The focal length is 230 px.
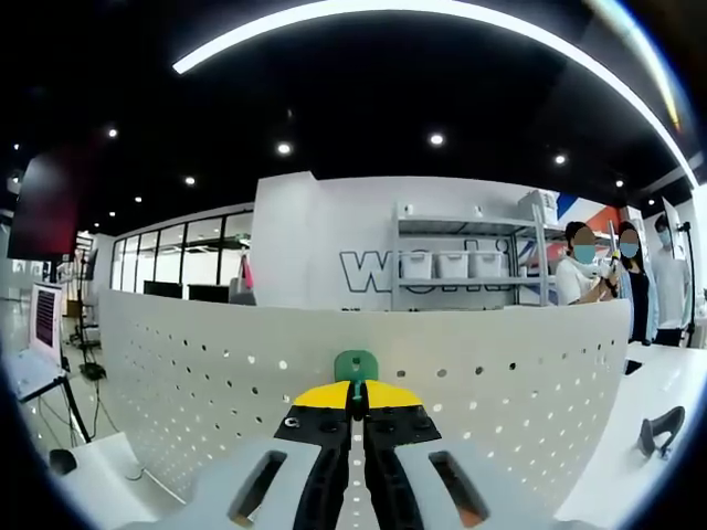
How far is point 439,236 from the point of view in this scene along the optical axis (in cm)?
251.1

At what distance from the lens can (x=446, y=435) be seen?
124mm

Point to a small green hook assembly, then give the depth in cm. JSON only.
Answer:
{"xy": [355, 367], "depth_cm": 12.6}

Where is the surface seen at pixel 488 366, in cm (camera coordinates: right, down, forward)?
(8.5, 6.0, 12.5)

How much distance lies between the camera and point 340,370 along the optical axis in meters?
0.126

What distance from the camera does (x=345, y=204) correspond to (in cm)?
268.3

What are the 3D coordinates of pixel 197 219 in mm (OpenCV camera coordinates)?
(-3030, -1029, 3587)

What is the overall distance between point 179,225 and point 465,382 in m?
5.170

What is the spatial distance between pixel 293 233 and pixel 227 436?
8.204 ft

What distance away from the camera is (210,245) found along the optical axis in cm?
345.8

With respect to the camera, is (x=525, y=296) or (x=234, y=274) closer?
(x=525, y=296)

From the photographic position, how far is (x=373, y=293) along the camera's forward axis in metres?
2.544

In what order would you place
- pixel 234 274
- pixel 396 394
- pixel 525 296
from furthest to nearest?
pixel 234 274 → pixel 525 296 → pixel 396 394

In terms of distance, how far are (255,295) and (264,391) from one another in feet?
8.422

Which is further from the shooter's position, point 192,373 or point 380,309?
point 380,309

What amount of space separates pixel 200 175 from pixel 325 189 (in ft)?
7.399

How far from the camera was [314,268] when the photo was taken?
8.657ft

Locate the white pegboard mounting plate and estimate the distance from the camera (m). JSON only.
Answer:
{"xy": [199, 388], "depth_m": 0.154}

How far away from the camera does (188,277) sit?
345.3cm
